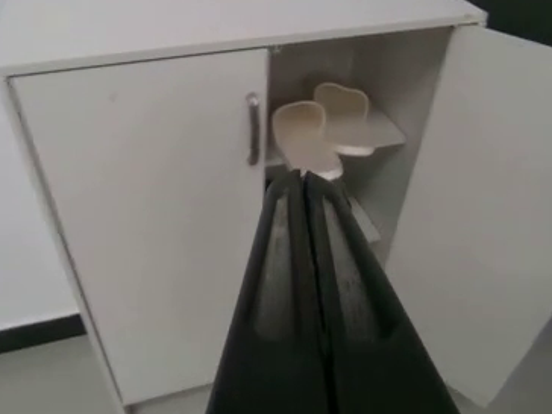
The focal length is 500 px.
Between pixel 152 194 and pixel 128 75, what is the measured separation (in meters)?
0.142

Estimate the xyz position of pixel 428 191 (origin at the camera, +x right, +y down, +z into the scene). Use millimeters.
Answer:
(206, -21, 681)

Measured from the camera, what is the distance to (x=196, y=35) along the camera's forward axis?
0.447 metres

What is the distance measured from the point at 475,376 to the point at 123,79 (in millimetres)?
702

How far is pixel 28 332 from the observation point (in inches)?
39.37

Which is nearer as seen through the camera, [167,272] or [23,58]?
[23,58]

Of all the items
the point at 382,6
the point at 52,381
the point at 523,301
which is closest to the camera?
the point at 382,6

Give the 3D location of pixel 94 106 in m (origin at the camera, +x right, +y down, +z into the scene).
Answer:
(-0.163, -0.090, 0.443)

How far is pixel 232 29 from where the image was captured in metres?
0.460

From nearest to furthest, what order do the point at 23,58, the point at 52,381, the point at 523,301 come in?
the point at 23,58 → the point at 523,301 → the point at 52,381

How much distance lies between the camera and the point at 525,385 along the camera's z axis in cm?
106.2

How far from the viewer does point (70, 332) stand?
1.037m

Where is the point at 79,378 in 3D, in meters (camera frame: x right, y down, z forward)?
(-0.396, 0.345, 0.985)

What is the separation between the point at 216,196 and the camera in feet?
1.864

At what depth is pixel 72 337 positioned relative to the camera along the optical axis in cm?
104.5

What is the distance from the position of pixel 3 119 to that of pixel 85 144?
0.319 metres

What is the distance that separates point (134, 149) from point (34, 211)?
0.432 meters

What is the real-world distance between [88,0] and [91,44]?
0.114 m

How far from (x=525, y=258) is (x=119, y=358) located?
1.863 ft

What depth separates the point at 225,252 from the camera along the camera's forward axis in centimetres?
63.9

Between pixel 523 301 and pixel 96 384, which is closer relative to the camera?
pixel 523 301

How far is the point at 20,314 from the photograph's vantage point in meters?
0.967
